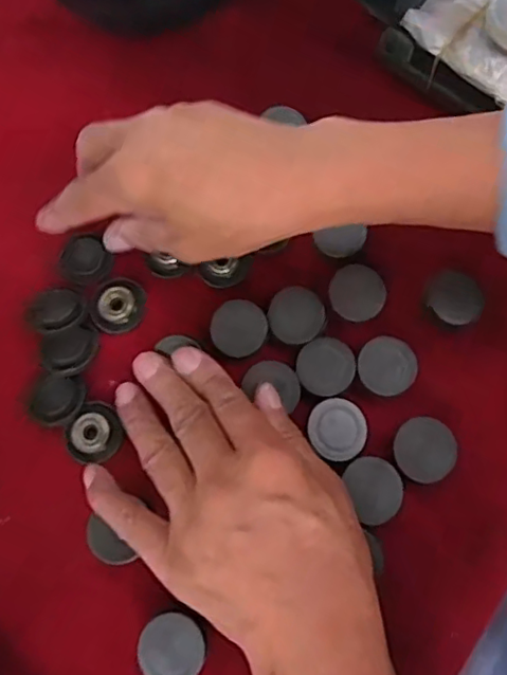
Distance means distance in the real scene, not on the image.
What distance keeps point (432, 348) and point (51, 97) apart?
285 mm

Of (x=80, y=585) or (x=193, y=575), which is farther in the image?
(x=80, y=585)

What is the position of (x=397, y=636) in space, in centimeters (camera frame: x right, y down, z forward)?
(7.3, 14.7, 33.4)

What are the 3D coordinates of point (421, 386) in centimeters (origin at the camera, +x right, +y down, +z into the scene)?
(9.1, 2.5, 33.8)

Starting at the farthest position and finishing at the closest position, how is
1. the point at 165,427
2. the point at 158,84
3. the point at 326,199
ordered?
the point at 158,84
the point at 165,427
the point at 326,199

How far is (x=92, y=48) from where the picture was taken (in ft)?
1.282

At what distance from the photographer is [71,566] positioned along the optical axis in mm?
343

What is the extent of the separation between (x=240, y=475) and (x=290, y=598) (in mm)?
52

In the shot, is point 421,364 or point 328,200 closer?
point 328,200

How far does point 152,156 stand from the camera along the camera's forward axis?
268 millimetres

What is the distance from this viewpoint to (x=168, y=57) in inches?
15.26

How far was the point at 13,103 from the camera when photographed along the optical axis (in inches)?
15.52

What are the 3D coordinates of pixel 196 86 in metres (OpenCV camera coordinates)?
(-0.037, -0.160, 0.375)

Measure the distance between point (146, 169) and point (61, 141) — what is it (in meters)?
0.145

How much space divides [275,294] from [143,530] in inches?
5.43

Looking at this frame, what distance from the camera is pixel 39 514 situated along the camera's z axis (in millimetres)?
353

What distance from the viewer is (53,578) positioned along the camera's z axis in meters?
0.342

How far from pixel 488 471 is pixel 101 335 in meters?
0.226

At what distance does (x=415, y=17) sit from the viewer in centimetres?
34.4

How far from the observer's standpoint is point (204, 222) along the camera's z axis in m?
0.271

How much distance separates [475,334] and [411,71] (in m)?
0.176

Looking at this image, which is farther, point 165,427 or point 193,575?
point 165,427

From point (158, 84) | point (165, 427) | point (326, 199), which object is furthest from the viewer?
point (158, 84)
